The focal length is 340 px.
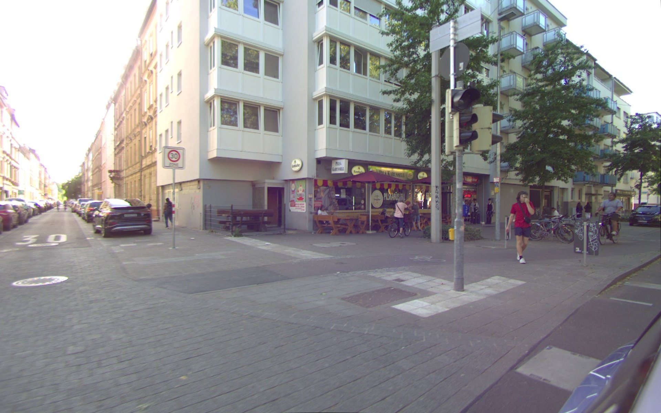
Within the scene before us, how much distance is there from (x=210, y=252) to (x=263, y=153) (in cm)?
816

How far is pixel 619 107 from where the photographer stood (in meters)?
39.6

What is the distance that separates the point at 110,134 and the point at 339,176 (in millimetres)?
46398

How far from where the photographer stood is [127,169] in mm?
36741

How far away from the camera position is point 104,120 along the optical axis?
56677 mm

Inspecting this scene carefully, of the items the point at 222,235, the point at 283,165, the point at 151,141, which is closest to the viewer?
the point at 222,235

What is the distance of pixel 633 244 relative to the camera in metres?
11.9

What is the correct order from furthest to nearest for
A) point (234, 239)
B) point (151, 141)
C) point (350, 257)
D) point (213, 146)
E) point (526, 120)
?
point (151, 141) > point (526, 120) > point (213, 146) > point (234, 239) > point (350, 257)

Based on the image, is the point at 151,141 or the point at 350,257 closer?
the point at 350,257

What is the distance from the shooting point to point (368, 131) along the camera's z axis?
17.1m

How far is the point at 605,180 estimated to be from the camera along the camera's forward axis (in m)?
38.0

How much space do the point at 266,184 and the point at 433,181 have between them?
8204mm

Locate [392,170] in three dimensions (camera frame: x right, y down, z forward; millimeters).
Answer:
(3850, -1786, 19697)

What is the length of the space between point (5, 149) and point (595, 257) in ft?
208

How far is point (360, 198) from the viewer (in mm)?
18946

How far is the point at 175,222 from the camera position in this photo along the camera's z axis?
2117 centimetres

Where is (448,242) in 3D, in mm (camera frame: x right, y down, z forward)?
(4424, 1374, 12356)

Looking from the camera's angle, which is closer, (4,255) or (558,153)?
(4,255)

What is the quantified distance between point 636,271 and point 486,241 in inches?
204

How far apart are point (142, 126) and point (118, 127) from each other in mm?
17769

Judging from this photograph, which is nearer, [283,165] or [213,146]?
[213,146]

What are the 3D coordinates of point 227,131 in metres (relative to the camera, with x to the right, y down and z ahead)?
(-4.63, -3.21, 16.02)

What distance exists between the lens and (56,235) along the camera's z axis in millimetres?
14282
